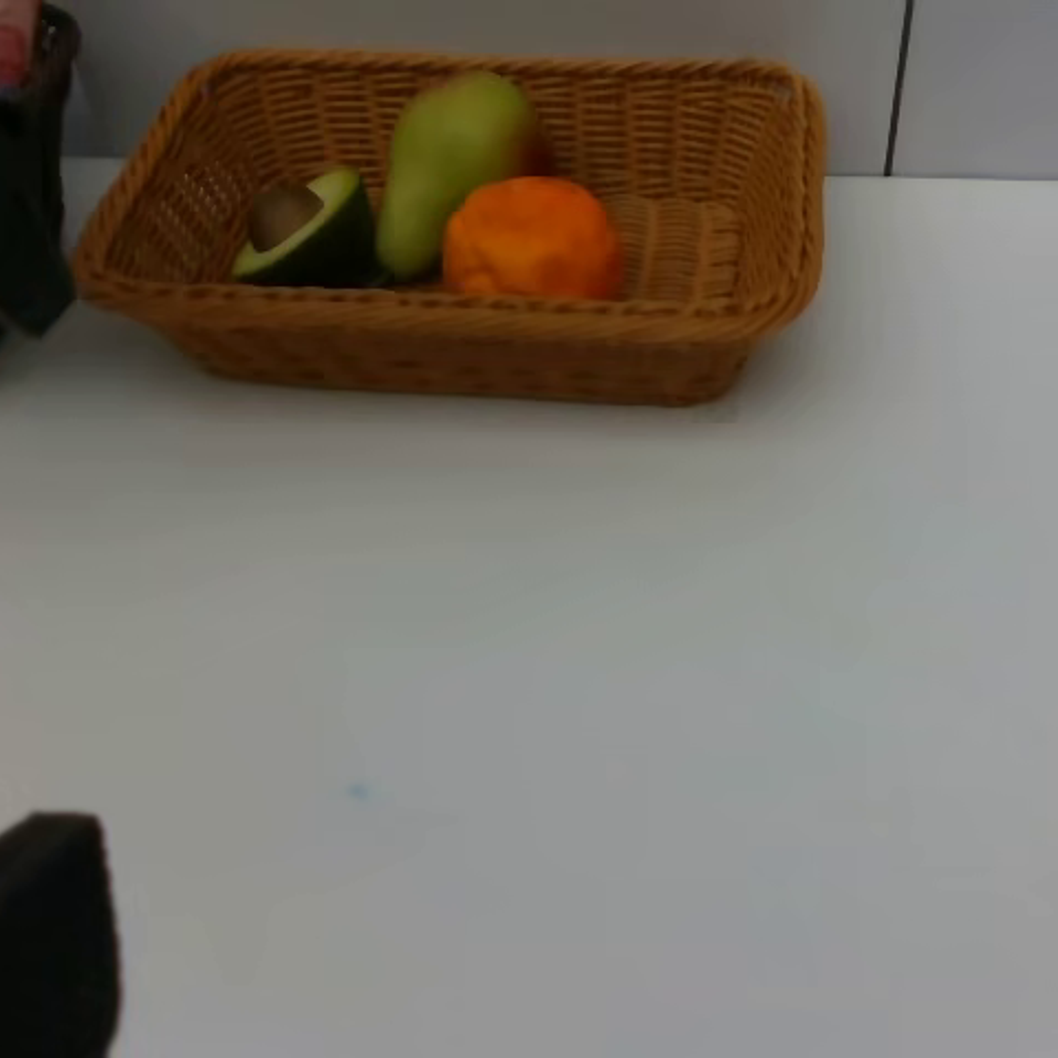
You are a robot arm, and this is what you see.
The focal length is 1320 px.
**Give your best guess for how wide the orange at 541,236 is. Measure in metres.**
0.071

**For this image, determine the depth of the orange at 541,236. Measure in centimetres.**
53.2

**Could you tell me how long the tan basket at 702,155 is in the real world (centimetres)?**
29.3

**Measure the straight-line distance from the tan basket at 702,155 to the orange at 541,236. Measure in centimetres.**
13.6

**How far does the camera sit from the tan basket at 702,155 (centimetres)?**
63.0

